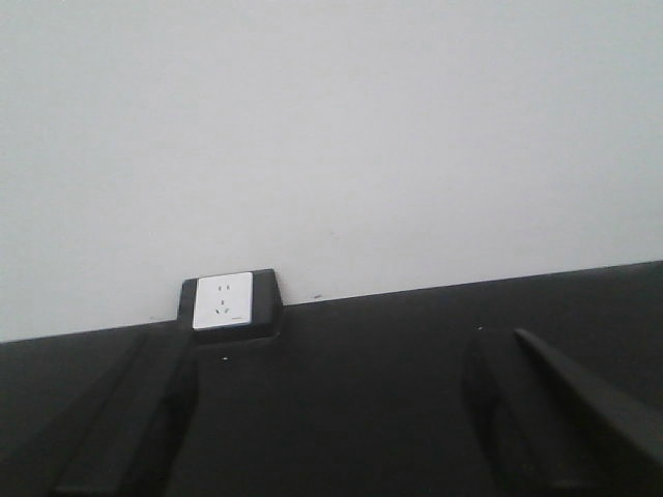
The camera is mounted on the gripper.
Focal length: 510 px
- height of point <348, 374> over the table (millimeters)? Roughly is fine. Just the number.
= 0
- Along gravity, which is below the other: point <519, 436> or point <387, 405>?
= point <387, 405>
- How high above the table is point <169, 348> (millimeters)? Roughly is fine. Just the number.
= 319
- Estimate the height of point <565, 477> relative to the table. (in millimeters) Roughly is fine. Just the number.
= 313
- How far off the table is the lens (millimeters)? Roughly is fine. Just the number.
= 374
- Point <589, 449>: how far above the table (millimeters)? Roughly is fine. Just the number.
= 312
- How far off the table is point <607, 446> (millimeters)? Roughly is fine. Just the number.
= 315
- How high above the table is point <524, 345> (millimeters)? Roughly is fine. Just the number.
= 312
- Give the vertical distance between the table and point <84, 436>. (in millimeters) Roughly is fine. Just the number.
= 323
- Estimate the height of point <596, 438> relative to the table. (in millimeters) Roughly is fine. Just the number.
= 314
